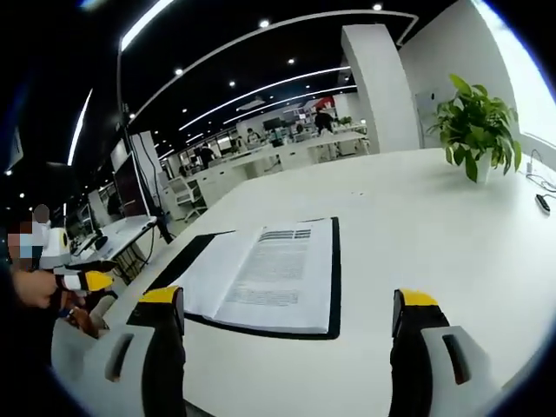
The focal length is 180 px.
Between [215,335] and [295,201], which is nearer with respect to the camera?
[215,335]

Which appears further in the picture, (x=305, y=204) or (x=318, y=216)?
(x=305, y=204)

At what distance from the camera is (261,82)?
4.25 m

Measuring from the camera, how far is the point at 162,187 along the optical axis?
3.06 meters

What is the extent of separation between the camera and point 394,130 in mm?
2188

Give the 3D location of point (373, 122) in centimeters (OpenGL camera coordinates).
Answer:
(132.1, 135.0, -229.4)

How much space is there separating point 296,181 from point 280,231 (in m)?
0.46

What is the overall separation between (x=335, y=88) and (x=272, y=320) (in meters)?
7.01

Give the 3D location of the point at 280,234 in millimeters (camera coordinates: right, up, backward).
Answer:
(-12, -54, -445)

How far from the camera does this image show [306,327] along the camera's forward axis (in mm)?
203

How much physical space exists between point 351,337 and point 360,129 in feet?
17.47

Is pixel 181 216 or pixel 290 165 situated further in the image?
pixel 181 216

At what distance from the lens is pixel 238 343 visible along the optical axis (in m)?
0.21

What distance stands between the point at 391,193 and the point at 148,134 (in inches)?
211.02

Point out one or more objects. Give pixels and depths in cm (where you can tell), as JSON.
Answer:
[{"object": "folder", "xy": [261, 270], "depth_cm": 34.1}, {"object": "potted plant", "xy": [477, 130]}]

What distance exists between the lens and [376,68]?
1796 millimetres

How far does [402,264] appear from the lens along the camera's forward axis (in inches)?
10.10

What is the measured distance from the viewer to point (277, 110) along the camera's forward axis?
5638 mm
